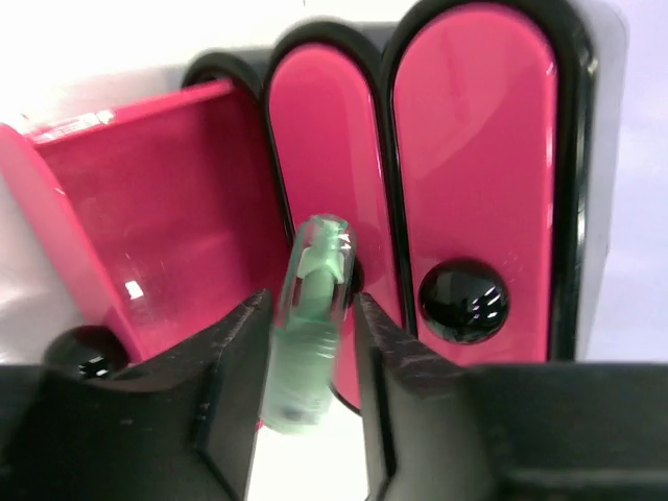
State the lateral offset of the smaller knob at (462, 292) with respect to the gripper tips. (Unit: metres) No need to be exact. Right by 0.05 m
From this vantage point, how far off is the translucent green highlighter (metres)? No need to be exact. 0.15 m
